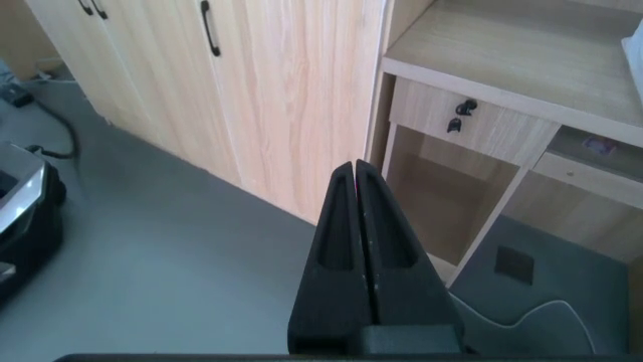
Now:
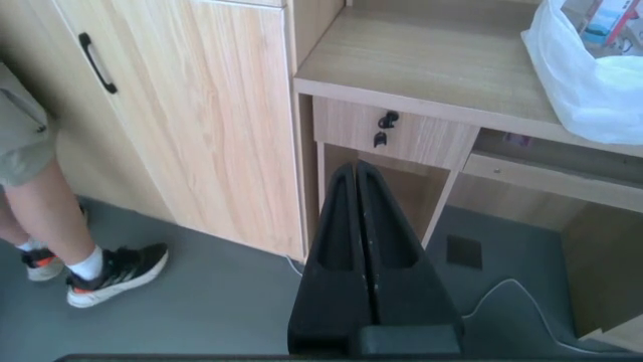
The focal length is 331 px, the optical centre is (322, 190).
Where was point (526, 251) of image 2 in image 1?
[584, 276]
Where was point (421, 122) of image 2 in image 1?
[499, 113]
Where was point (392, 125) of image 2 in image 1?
[469, 113]
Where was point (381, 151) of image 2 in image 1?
[452, 138]
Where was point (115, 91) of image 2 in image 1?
[218, 54]
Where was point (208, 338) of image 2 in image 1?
[255, 293]
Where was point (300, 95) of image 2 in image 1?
[385, 74]
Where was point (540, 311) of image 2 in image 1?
[590, 338]
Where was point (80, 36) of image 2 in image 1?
[202, 3]
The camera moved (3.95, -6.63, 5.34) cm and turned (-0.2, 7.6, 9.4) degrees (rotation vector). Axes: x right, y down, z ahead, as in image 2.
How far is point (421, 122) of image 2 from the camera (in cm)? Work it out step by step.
Match in image 1: (499, 113)
Lens distortion: small
Corrected for the turn = (499, 113) rotated by (0.2, -7.6, -9.4) degrees = (432, 93)
Parallax in y = 93 − 122 = -29 px
Pixels from centre = 93 − 190 = -97 px
Depth = (focal length × move down − pixels from centre × move ahead) / parallax = (331 × (-6.63) − (-97) × 5.34) / (-29) = (-2194.53 − (-517.98)) / (-29) = -1676.55 / (-29) = 57.8 cm
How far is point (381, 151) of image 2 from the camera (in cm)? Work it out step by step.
Match in image 1: (452, 138)
Lens distortion: small
Corrected for the turn = (452, 138) rotated by (0.2, -7.6, -9.4) degrees = (394, 123)
Parallax in y = 123 − 151 = -28 px
Pixels from centre = 123 − 190 = -67 px
Depth = (focal length × move down − pixels from centre × move ahead) / parallax = (331 × (-6.63) − (-67) × 5.34) / (-28) = (-2194.53 − (-357.78)) / (-28) = -1836.75 / (-28) = 65.6 cm
